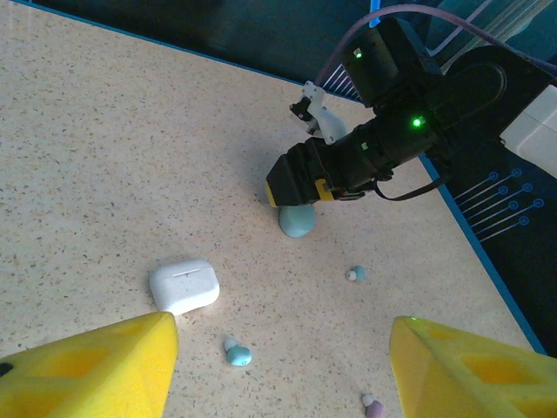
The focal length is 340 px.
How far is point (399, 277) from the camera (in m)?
0.505
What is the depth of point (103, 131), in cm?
35.5
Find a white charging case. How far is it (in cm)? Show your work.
Position in the image: (184, 286)
Endpoints: (153, 296), (215, 276)
Size in the image = √((215 − 153)² + (296 − 276)²) = 65 px
Actual size ≈ 5.6 cm
Depth = focal length × actual size / size in the image = 340 × 5.6 / 65 = 29.3 cm
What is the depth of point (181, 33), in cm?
51.3
